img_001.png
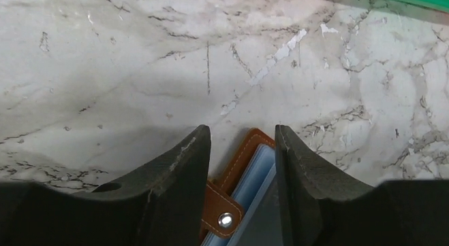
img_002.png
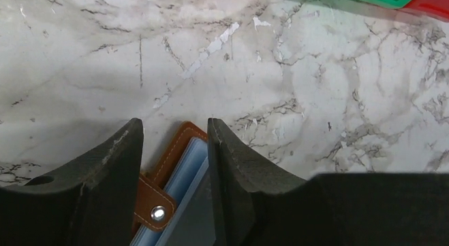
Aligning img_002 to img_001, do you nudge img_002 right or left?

Right

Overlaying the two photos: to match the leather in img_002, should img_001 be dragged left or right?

Left

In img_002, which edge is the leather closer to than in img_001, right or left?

Left

